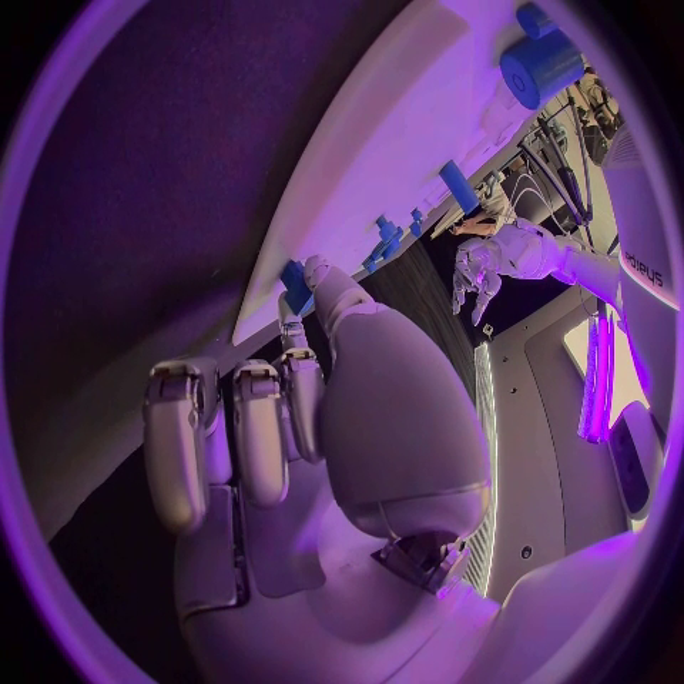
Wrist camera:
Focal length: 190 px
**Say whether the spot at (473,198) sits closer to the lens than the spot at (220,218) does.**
no

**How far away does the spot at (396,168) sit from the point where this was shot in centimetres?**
approximately 8.2 centimetres

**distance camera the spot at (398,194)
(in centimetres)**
approximately 11.9 centimetres

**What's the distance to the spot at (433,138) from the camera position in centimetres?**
approximately 7.1 centimetres

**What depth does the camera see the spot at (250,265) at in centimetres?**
approximately 10.1 centimetres

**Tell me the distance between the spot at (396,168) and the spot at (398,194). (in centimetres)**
approximately 4.1 centimetres

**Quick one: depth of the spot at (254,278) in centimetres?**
approximately 10.8 centimetres

